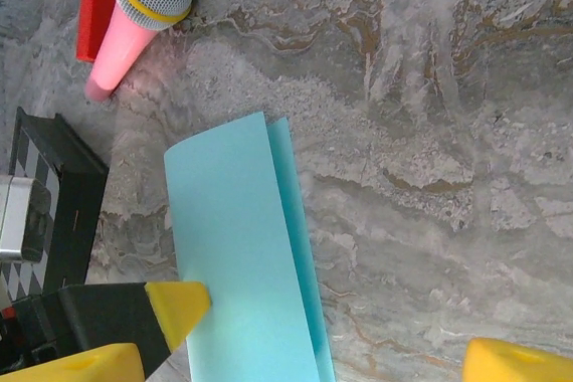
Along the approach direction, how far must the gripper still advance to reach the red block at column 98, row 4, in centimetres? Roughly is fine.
32

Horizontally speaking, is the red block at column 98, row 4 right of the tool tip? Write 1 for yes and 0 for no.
0

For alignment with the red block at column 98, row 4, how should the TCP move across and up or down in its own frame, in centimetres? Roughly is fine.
left by 18, up by 9

